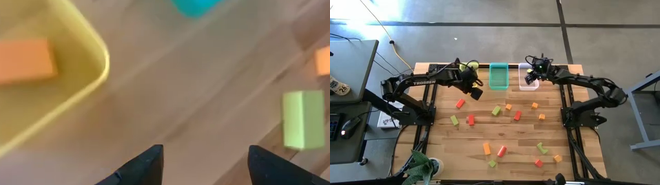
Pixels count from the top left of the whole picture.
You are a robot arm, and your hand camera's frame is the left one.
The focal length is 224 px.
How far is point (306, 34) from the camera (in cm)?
26.0
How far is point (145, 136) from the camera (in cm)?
21.3
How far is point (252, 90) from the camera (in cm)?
24.3
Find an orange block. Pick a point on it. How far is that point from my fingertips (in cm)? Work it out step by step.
Where the fingertips would meet: at (210, 156), depth ≈ 11.0 cm
Orange block: at (9, 60), depth ≈ 16.7 cm
Forward = object depth - fingertip depth = 16.7 - 11.0 = 5.7 cm
Right of the fingertips ≈ -14.7 cm
Down from the fingertips ≈ -6.2 cm
Distance = sqrt(forward^2 + right^2 + down^2) = sqrt(5.7^2 + (-14.7)^2 + (-6.2)^2) = 16.9 cm
